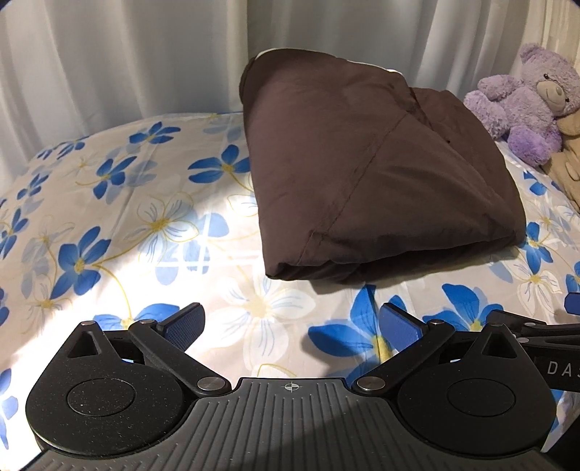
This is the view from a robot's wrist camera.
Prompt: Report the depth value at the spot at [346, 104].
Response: 9.8 inches

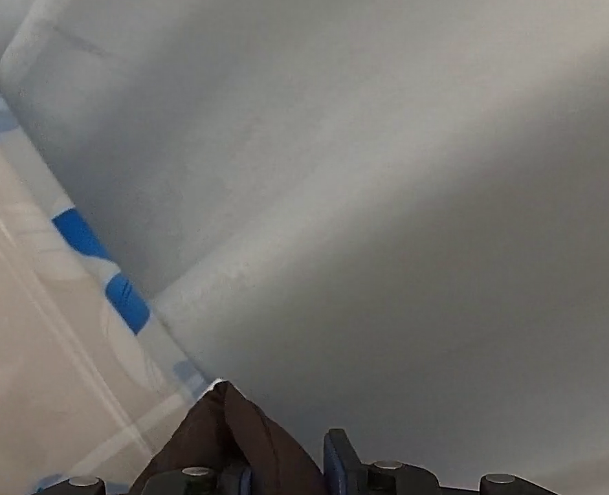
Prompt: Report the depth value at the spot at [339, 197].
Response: 8.4 inches

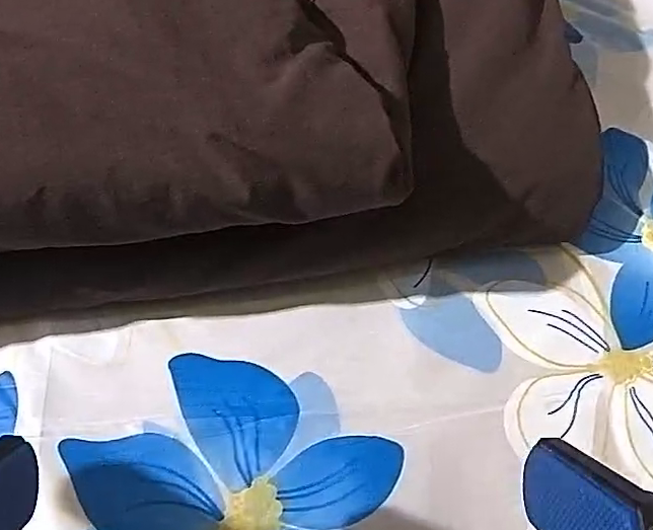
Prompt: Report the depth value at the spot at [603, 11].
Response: 15.1 inches

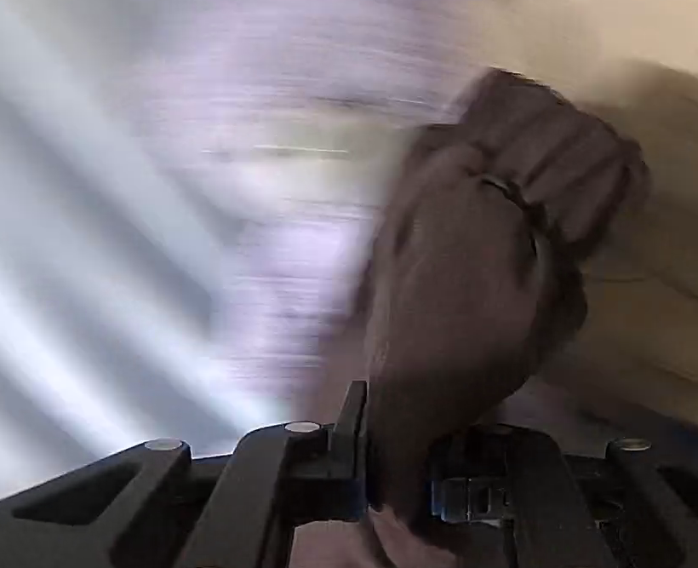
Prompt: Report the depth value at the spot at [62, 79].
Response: 16.6 inches

